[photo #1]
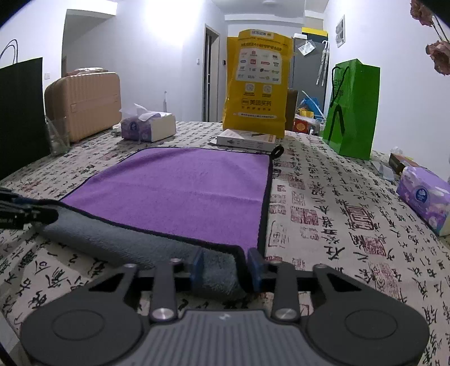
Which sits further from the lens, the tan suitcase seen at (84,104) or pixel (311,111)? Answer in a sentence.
Ranking pixel (311,111) and the tan suitcase seen at (84,104) by depth, the farther comes out as pixel (311,111).
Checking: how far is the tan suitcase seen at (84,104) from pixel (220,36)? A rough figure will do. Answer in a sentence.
The Euclidean distance from the tan suitcase seen at (84,104) to pixel (220,36) measures 4213 mm.
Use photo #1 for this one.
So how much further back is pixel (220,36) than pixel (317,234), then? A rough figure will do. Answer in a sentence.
Along the viewing axis, pixel (220,36) lies beyond pixel (317,234) by 3117 mm.
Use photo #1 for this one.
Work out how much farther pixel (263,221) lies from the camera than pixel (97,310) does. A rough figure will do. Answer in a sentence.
Pixel (263,221) is farther from the camera than pixel (97,310) by 173 mm.
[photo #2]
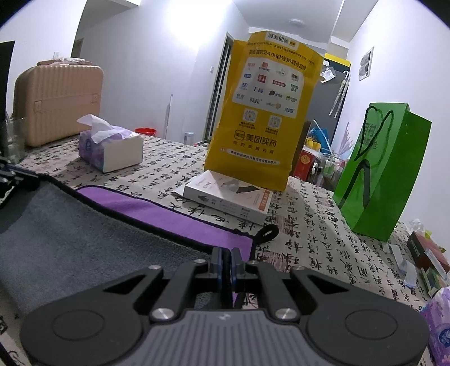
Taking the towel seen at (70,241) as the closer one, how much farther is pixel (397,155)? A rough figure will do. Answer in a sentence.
The front-to-back separation from the towel seen at (70,241) back to pixel (397,155) is 114 mm.
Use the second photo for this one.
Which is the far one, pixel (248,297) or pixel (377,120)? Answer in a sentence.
Between pixel (248,297) and pixel (377,120), the object deeper in the scene is pixel (377,120).
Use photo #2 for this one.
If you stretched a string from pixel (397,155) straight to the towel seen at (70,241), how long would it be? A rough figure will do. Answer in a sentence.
The towel seen at (70,241) lies at a distance from pixel (397,155) of about 485 mm.
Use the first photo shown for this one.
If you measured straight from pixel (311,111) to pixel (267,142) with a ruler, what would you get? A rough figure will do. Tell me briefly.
From pixel (311,111) to pixel (267,142) it is 2331 mm.
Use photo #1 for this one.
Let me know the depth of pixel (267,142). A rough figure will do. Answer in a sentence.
Relative to the camera, pixel (267,142) sits at a depth of 443 mm.
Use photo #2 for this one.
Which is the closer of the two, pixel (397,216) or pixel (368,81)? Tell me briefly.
Depth-wise, of pixel (397,216) and pixel (368,81), the nearer is pixel (397,216).
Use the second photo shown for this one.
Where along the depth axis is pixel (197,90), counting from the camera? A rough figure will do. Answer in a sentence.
The estimated depth of pixel (197,90) from the camera is 2652 mm.
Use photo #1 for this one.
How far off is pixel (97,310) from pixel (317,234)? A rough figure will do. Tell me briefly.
The distance separating pixel (317,234) and pixel (97,310) is roughly 214 mm.
